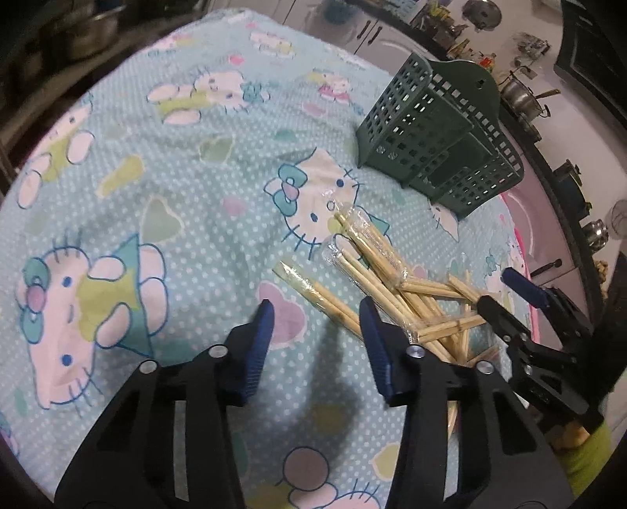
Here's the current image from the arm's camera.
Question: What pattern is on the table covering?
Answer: It has white cartoon cats, hearts and small white dots on light blue.

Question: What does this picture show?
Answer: It shows black grippers over a kitchen table with a pile of wrapped and loose tan sticks and a plastic basket on a patterned cloth.

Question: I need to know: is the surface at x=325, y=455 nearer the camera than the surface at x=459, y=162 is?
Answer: Yes.

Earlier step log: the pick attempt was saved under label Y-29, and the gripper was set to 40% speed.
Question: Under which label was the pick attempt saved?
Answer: Label Y-29

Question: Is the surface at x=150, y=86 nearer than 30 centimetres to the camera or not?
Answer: Yes.

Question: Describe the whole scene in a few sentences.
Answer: A table covered with a light blue cartoon-print cloth holds a loose pile of thin tan sticks, some in clear wrappers, and a dark green-grey perforated basket. Black gripper fingers reach in from the bottom, and another black gripper is on the right near a person's hand and a yellow-green sleeve. Behind the table is a kitchen with pale cabinets, a dark counter and metal pots.

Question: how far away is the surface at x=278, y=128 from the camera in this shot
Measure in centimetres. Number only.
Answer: 19.8

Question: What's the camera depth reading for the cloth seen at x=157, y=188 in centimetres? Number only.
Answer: 12.8

